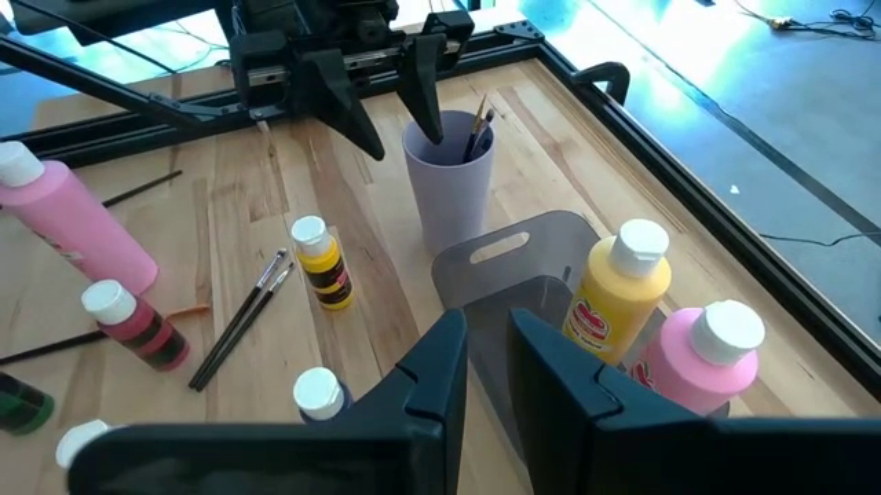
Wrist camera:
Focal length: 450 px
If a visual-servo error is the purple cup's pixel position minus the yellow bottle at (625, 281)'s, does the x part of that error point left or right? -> Left.
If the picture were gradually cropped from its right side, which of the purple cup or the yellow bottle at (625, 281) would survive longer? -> The purple cup.
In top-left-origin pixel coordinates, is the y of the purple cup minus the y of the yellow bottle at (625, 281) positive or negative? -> Negative.
